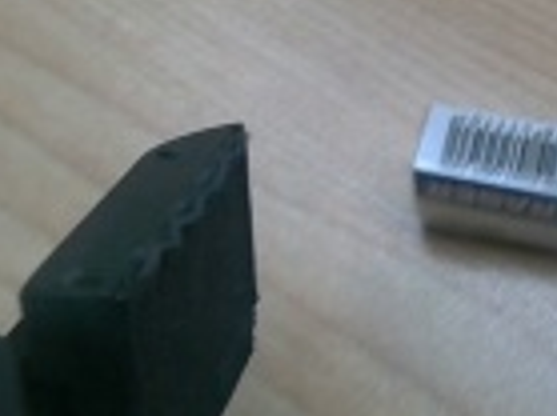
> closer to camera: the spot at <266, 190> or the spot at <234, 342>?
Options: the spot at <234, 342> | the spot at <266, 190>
the spot at <234, 342>
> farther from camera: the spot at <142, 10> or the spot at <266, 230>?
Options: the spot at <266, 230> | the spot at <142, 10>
the spot at <142, 10>
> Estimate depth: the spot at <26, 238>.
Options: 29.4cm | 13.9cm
13.9cm
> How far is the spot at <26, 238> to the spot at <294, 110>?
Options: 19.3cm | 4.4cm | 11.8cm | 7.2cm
4.4cm
